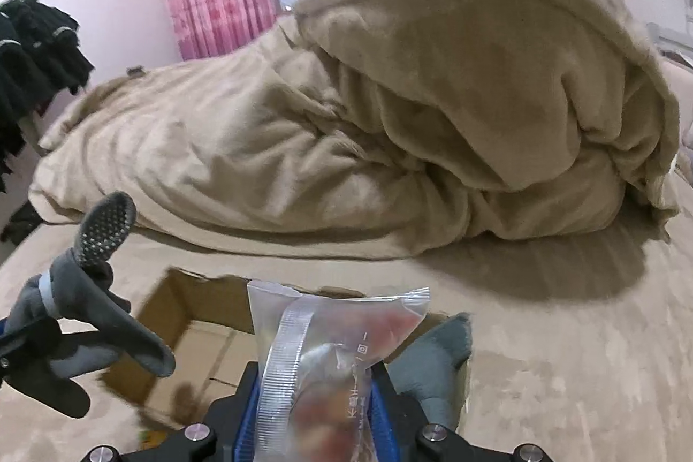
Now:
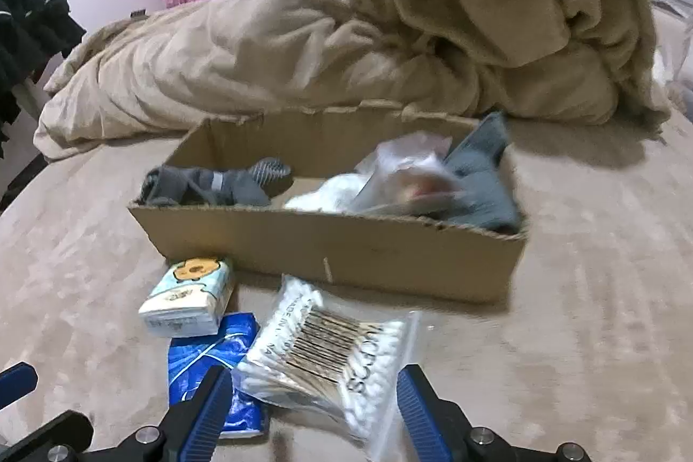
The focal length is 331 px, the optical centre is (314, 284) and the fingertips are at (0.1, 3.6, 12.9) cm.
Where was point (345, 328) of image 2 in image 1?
out of view
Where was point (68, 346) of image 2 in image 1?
out of view
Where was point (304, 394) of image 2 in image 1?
out of view
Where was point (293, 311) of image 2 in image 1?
out of view
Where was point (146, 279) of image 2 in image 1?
[117, 428]
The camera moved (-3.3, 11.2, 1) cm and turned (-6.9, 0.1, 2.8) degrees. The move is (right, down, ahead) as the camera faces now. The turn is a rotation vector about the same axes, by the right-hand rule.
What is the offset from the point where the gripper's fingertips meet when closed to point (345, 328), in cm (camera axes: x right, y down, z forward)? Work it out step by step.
Same point in image 1: out of view, so can't triangulate
Estimated depth ≈ 16.4 cm
Right of the camera = (x − centre x) × depth / focal length = (345 − 314) × 16.4 / 331 = 1.5 cm
Down from the camera = (y − centre y) × depth / focal length = (328 − 284) × 16.4 / 331 = 2.2 cm
Offset = (right, down, depth) − fingertips = (1.5, 2.2, 16.4) − (0.1, 3.6, 12.9) = (1.4, -1.4, 3.5) cm
If I closed now, would that point be between the fingertips? no
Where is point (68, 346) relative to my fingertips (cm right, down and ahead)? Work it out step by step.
Same point in image 1: out of view, so can't triangulate
Estimated depth ≈ 22.3 cm
Right of the camera ≈ -21.1 cm
Down from the camera ≈ 5.3 cm
Offset = (right, down, depth) − fingertips = (-21.1, 5.3, 22.3) − (0.1, 3.6, 12.9) = (-21.2, 1.7, 9.4) cm
If I closed now, would that point be between the fingertips? no
